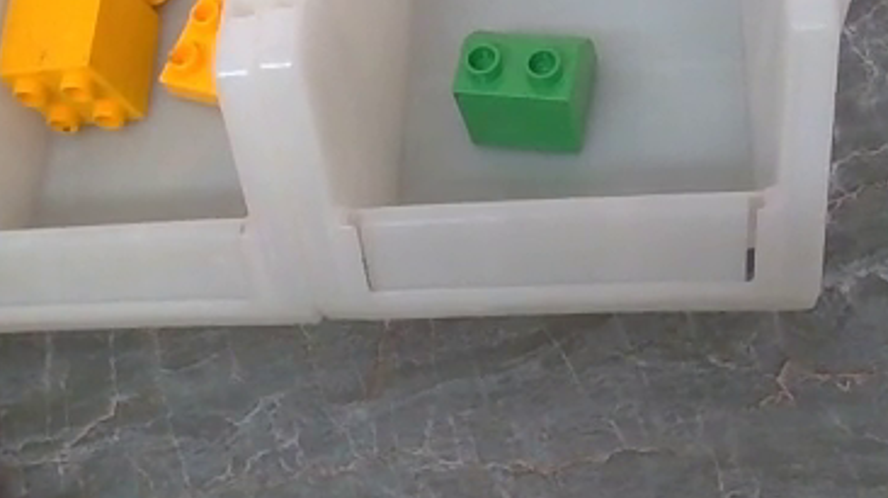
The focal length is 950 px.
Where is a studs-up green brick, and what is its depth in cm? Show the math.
Position in the image: (522, 83)
Edges: (520, 150), (527, 36)
Size in the image = sqrt((527 - 520)^2 + (150 - 36)^2) = 114 px
Physical size: about 3.1 cm
Distance = focal length * physical size / size in the image = 950 * 3.1 / 114 = 25.8 cm
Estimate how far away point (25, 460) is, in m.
0.274
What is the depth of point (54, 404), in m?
0.278
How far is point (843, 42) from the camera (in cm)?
26.6
